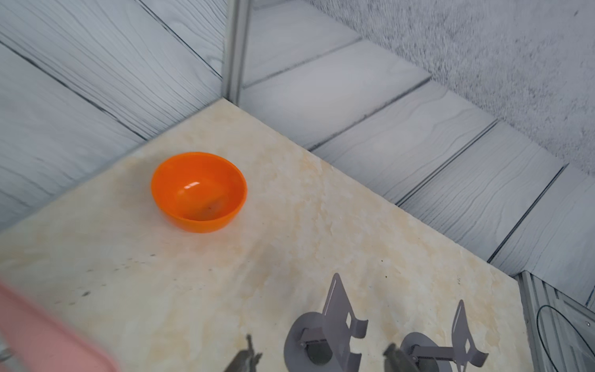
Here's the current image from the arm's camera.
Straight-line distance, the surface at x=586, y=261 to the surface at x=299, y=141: 60.1 cm.
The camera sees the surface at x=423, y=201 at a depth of 54.5 cm.
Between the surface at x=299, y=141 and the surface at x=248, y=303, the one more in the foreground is the surface at x=248, y=303.
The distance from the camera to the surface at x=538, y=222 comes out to 47.5 cm.
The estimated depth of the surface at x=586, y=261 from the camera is 46.7 cm.
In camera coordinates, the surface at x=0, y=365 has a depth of 22.2 cm.
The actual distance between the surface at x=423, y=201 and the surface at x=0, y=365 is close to 61.2 cm.
